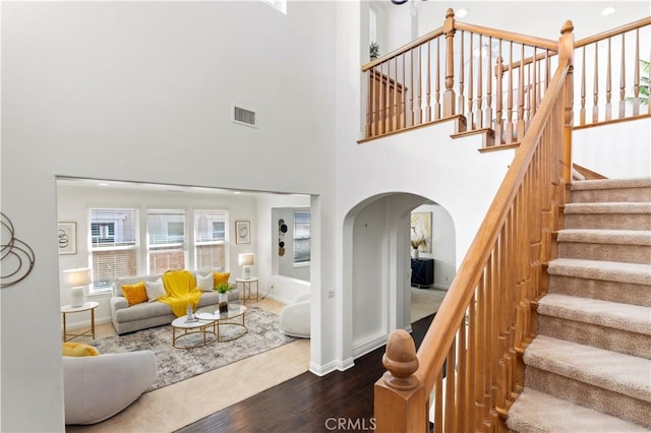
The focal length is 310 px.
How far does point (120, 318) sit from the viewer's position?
539 centimetres

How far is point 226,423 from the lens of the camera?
3.13m

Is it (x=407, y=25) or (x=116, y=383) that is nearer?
(x=116, y=383)

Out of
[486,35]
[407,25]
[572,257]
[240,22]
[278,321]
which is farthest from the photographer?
[278,321]

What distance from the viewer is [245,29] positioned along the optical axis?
318 cm

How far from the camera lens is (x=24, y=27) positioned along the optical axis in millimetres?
1972

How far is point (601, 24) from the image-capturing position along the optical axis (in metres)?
5.07

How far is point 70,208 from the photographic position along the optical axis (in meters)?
5.61

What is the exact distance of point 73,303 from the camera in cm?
515

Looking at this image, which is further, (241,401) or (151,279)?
(151,279)

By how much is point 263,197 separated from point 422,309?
15.2 feet

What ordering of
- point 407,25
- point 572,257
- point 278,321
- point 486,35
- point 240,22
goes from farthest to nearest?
point 278,321 > point 407,25 > point 240,22 > point 486,35 > point 572,257

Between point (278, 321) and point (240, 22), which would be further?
point (278, 321)

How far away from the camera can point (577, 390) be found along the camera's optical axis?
4.21ft

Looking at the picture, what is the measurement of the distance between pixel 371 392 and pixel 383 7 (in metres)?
5.76

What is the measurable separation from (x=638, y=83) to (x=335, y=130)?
292cm

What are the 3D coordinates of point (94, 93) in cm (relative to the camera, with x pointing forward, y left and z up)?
(225, 167, 89)

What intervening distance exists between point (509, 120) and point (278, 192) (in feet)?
7.54

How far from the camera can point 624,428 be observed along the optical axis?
1.13 metres

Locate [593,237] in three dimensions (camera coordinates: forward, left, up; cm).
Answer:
(178, -153, -12)

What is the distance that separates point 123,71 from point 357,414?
12.5 ft

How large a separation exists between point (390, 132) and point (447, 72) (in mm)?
804

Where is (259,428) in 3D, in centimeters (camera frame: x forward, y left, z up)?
(307, 64, -208)
